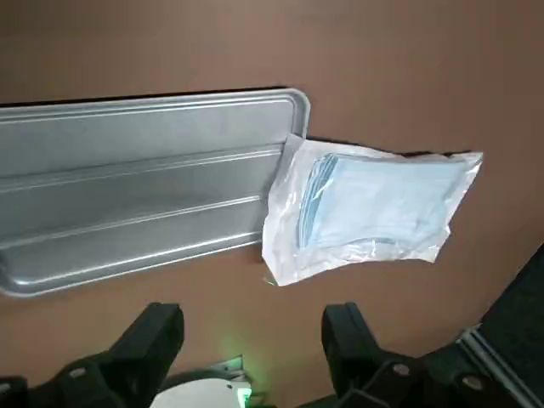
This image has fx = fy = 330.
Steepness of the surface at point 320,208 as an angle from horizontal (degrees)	10°
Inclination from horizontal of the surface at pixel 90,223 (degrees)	0°
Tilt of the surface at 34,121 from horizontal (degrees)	0°
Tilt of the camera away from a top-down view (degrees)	43°
